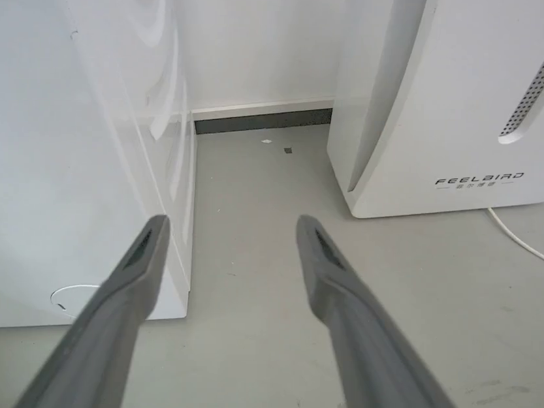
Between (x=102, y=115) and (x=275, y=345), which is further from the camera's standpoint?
(x=275, y=345)

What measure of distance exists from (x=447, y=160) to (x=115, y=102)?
0.487m

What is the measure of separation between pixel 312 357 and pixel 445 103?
0.385 metres

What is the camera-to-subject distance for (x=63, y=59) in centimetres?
18.3

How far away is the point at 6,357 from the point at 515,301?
2.591ft

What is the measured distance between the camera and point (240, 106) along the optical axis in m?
0.821

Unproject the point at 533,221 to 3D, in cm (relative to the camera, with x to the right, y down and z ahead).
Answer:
(47.9, 3.3, 64.6)

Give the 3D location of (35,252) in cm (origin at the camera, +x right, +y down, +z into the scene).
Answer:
(-25.2, 5.3, 31.2)

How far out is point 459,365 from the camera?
0.467 meters

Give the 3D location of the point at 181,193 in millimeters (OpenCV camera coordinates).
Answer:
(-143, -17, 499)

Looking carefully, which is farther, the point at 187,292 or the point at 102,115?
the point at 187,292

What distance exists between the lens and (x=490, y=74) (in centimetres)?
42.0

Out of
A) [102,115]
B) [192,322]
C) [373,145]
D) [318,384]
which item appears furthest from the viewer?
[373,145]

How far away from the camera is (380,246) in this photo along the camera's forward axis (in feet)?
1.985

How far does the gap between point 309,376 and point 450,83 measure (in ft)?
1.376

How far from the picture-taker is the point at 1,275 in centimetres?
33.7

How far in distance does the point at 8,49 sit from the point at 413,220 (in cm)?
65.0

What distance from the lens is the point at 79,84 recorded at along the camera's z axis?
196 millimetres

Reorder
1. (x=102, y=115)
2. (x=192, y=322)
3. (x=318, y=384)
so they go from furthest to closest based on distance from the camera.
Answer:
(x=192, y=322) > (x=318, y=384) > (x=102, y=115)

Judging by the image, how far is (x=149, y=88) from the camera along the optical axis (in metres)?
0.350

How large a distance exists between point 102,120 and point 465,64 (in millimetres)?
409

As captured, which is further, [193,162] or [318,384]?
[193,162]

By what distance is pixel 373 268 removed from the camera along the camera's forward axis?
57.2 centimetres
